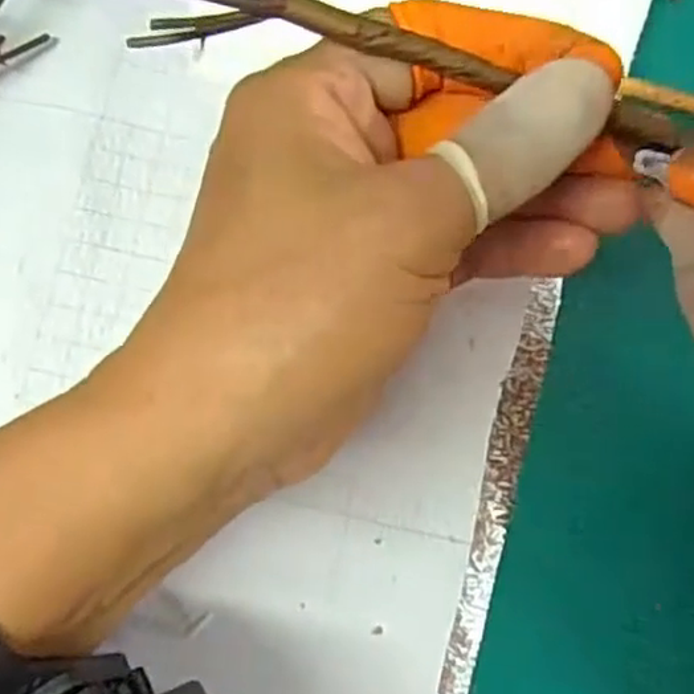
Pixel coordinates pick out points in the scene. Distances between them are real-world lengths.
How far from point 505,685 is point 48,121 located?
21.4cm

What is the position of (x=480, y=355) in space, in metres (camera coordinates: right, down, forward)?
(0.039, 0.002, 0.252)

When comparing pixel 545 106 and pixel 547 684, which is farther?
pixel 547 684

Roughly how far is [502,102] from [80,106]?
14.0 centimetres

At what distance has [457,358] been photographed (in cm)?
25.3

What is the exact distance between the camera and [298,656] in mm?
235

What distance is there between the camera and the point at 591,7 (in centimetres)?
27.3

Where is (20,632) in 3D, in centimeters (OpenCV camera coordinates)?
(-6.4, 5.6, 16.2)

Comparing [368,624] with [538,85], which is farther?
[368,624]

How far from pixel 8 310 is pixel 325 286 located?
12.9 centimetres

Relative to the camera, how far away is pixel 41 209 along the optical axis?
24.2 cm

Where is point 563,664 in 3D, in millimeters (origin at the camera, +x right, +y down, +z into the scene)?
(61, 90, 252)

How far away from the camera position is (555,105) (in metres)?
0.170

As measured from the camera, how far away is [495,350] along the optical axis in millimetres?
252

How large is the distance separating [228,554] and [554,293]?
0.125 metres

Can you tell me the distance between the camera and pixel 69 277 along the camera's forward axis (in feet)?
0.800

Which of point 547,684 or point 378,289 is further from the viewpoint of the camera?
point 547,684

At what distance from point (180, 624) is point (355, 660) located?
0.161 ft

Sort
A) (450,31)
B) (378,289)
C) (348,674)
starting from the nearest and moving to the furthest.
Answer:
(378,289)
(450,31)
(348,674)

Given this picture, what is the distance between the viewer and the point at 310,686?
23.5cm

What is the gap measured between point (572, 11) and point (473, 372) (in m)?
0.123

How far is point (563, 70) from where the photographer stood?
171 mm

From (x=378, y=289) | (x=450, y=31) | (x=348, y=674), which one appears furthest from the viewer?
(x=348, y=674)
